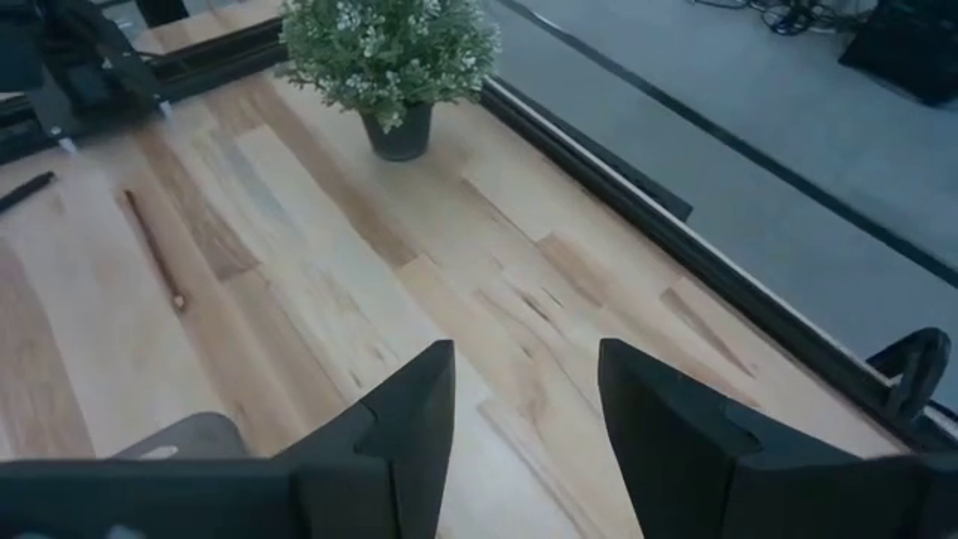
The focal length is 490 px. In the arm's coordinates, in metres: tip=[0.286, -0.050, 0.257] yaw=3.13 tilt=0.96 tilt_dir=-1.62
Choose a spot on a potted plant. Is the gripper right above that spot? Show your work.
Potted plant: at (388, 56)
Spot straight below the gripper: (475, 521)
Error right in the picture ≈ -0.080 m
Error up in the picture ≈ 0.319 m
Picture right, in the arm's axes = (cos(yaw), sin(yaw)) = (cos(3.13), sin(3.13)) = (-1.000, 0.012)
Picture up, in the arm's axes = (-sin(yaw), cos(yaw)) = (-0.012, -1.000)
Move = error right × picture right + error up × picture up = -0.080 × (-1.000, 0.012) + 0.319 × (-0.012, -1.000) = (0.076, -0.320) m
New position = tip + move = (0.286, -0.050) + (0.076, -0.320) = (0.362, -0.370) m
Length of the move = √(0.076² + (-0.320)²) = 0.329 m
Lined up (within 0.02 m)? 0.329 ≥ 0.02, so no
